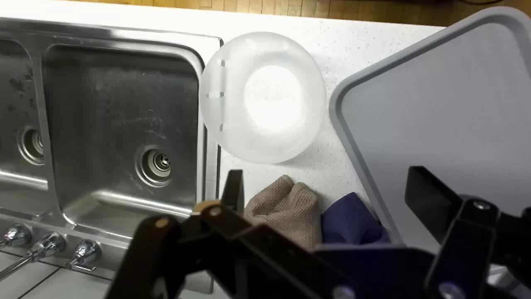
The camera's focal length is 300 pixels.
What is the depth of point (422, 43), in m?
0.453
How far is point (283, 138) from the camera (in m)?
0.534
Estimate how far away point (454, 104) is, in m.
0.478
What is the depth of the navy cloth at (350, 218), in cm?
54.4
